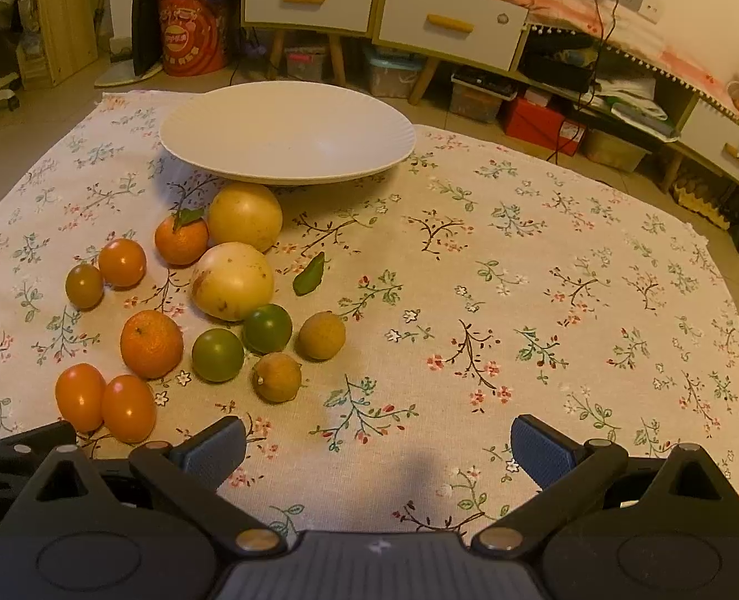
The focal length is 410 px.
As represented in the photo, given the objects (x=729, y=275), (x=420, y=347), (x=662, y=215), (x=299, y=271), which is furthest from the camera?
(x=729, y=275)

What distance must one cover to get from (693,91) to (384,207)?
3.720 feet

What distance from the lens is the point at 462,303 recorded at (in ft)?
0.886

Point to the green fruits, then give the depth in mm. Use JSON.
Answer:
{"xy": [267, 329], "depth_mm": 222}

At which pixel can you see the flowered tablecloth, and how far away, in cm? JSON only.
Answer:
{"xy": [576, 291], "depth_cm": 29.3}

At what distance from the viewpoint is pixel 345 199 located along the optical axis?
0.324 meters

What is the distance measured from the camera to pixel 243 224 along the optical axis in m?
0.252

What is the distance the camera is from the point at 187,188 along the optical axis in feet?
1.018

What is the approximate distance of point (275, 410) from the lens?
0.213 meters

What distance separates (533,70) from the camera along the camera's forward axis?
3.008 ft

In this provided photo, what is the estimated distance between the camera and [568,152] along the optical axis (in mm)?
1071

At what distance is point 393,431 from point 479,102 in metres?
1.112

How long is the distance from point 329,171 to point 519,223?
167mm

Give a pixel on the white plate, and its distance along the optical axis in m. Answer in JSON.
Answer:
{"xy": [288, 130], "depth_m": 0.362}

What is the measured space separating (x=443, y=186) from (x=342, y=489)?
263 mm

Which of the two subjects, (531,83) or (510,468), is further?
(531,83)

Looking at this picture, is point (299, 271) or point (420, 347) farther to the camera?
point (299, 271)

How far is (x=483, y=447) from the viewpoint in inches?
8.19

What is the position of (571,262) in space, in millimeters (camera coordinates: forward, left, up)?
(314, -167, 33)

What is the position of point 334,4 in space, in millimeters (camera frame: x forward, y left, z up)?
(889, 95, 787)
